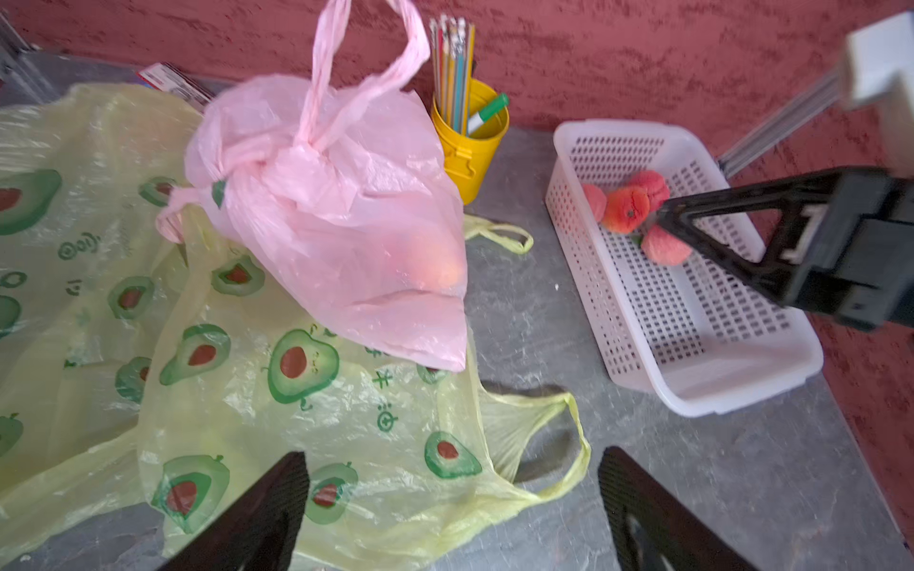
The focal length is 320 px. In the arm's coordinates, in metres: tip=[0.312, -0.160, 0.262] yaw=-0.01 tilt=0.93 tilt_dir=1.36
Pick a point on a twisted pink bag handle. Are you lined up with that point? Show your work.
Twisted pink bag handle: pixel (319, 137)
Where the gripper would land if lowered straight down: (388, 450)
Gap right in the picture ~ -0.070 m
Gap up in the picture ~ 0.158 m
Picture right, in the arm's axes = (cos(yaw), sin(yaw)) = (cos(-0.01), sin(-0.01)) = (1.000, -0.010)
Picture up, in the arm's axes = (-sin(yaw), cos(yaw)) = (0.010, 1.000)
Move = gap right * picture right + gap up * picture up = -0.070 * (1.000, -0.010) + 0.158 * (0.010, 1.000) = (-0.068, 0.159) m
Goal = tip + move = (0.312, -0.160) + (-0.068, 0.159) = (0.244, -0.001) m
Distance to move = sqrt((-0.068)**2 + 0.159**2) = 0.173 m
Lined up (within 0.02 m)? 0.173 >= 0.02, so no
